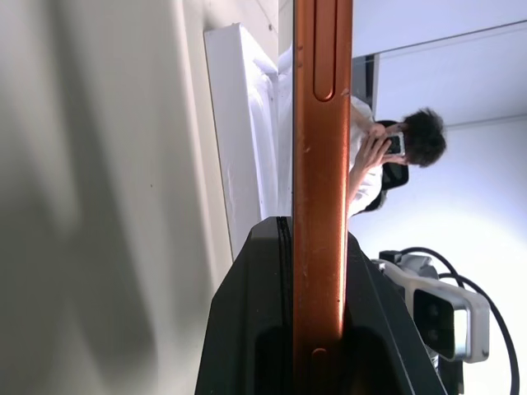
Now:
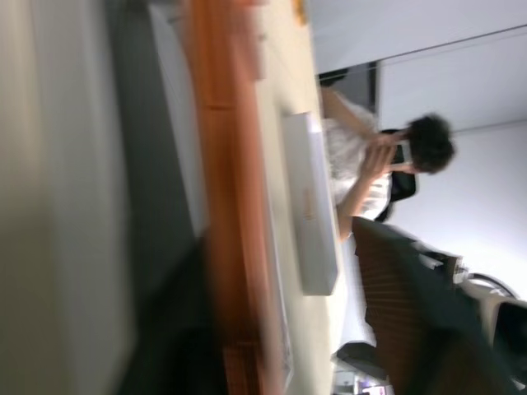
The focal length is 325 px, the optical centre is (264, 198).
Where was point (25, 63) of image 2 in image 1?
[164, 36]
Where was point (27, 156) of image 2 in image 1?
[166, 84]
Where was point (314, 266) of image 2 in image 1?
hidden
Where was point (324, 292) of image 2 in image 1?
hidden
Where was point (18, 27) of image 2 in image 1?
[162, 17]
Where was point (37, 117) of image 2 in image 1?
[169, 65]
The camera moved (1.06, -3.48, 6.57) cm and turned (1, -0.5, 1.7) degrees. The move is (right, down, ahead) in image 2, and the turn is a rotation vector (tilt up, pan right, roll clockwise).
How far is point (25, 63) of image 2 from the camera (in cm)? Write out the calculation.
Match in image 1: (164, 36)
Lens distortion: too large to triangulate
Depth by eye ≈ 7.1 cm
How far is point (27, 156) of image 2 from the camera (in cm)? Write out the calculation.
Match in image 1: (166, 84)
Lens distortion: small
Corrected for the turn = (166, 84) rotated by (-1, 0.5, -1.7) degrees = (166, 94)
Parallax in x = 166 - 27 = 139 px
Pixels from centre = 166 - 264 = -98 px
Depth = (focal length × move right - pixels from centre × move ahead) / parallax = (325 × 1.06 - (-98) × 6.57) / 139 = (344.5 - (-643.86)) / 139 = 988.36 / 139 = 7.1 cm
